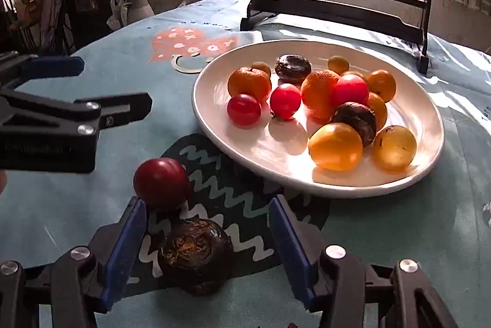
In the image, should the white plate at column 273, row 147 move up or down to reach the dark wrinkled fruit at column 197, row 252? Answer: down
Relative to the camera, is the dark wrinkled fruit at column 197, row 252 closer or farther than the red tomato at column 285, row 99? Answer: closer
Judging by the photo, is the dark wrinkled fruit at column 197, row 252 more to the left or more to the right than the red tomato at column 285, row 99? Answer: left
Do you think the red tomato at column 285, row 99 is narrow enough for the gripper fingers if they open to 60 mm? Answer: Yes
With respect to the camera, is the dark wrinkled fruit at column 197, row 252 moved farther or closer when it's brought to the white plate at column 273, row 147? Answer: farther
